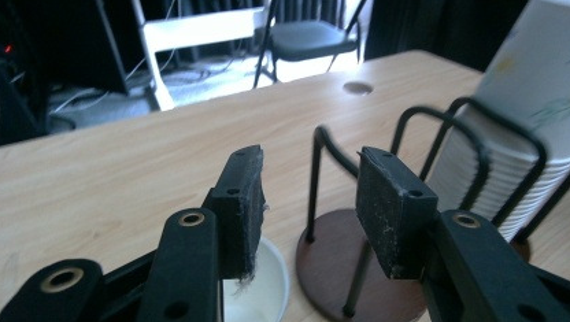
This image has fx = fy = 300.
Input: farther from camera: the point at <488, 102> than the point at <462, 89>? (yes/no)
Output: No.
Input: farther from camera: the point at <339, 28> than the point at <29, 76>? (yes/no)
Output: Yes.
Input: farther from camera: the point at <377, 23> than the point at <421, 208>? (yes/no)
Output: Yes.
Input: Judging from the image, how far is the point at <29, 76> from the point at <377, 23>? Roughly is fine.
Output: 1.7 m.
